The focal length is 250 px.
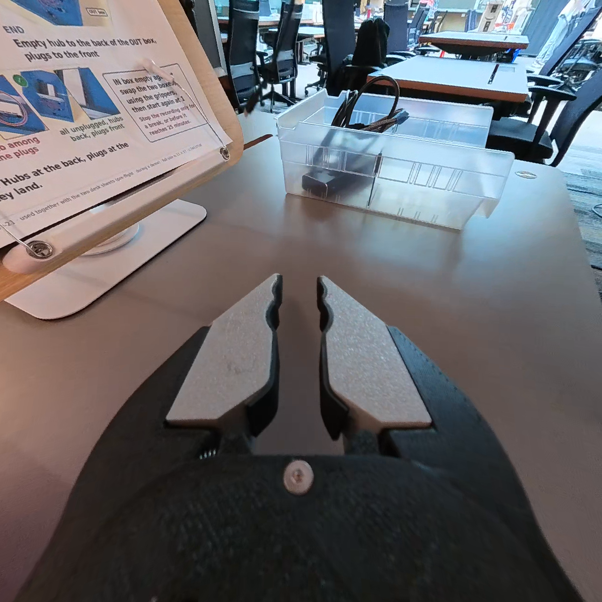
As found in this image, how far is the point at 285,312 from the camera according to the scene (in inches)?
9.78

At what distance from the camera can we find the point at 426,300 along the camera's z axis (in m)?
0.264

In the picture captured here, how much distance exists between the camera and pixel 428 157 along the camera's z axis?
297 millimetres

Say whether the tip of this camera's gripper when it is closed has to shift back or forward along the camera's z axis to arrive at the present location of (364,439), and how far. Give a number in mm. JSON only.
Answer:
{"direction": "back", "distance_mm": 93}

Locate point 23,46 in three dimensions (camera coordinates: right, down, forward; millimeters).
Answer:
(-185, -169, 168)

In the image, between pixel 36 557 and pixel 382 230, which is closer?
pixel 36 557

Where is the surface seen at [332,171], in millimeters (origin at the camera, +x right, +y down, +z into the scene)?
(44, -180, 352)

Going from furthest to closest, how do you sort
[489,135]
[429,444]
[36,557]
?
[489,135] > [36,557] > [429,444]

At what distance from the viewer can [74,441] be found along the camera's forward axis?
0.170 metres

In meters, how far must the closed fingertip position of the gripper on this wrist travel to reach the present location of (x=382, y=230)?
0.239

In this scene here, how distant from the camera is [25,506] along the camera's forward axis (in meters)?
0.148

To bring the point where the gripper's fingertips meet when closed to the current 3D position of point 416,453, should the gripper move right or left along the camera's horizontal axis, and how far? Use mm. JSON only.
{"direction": "right", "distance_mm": 26}

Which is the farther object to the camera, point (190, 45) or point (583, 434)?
point (190, 45)

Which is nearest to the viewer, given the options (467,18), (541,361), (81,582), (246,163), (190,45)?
(81,582)

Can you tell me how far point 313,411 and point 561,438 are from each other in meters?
0.177

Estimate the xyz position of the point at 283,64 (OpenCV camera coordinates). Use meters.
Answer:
(-0.213, -2.897, 3.089)

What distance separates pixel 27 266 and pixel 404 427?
0.228 metres

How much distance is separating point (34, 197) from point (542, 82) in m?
2.615

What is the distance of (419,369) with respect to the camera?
78mm

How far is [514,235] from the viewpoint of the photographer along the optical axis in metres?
0.347

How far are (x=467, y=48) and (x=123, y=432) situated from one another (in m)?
2.989

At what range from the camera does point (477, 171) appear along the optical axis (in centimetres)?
28.9

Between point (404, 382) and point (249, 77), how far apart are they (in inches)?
124.98

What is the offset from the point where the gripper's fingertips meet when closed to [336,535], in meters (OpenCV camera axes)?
(0.006, 0.055, -0.110)

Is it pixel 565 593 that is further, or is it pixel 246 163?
pixel 246 163

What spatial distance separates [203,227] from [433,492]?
35.7 centimetres

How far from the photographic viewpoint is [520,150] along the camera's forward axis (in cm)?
153.5
